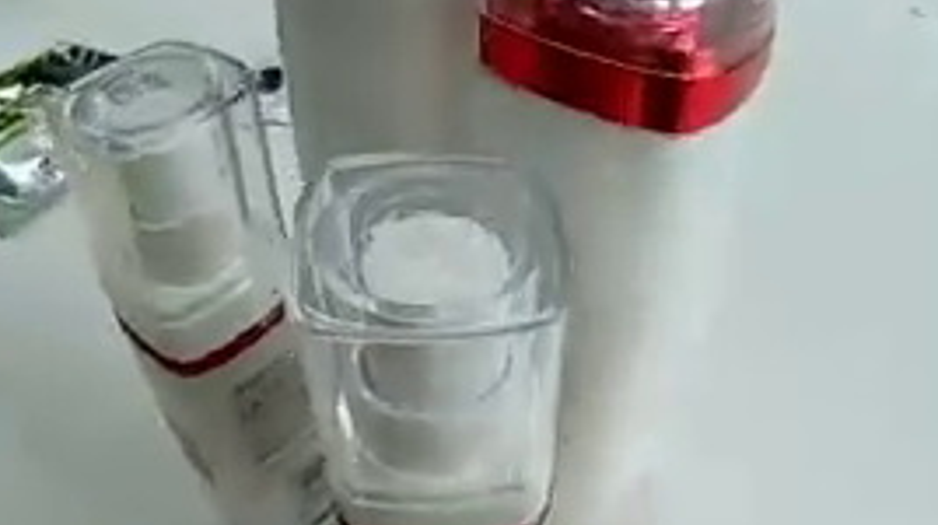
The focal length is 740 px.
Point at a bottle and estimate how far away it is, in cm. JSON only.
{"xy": [428, 288], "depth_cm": 7.7}
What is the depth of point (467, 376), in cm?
7.8
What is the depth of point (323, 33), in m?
0.130
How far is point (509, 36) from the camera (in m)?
0.099
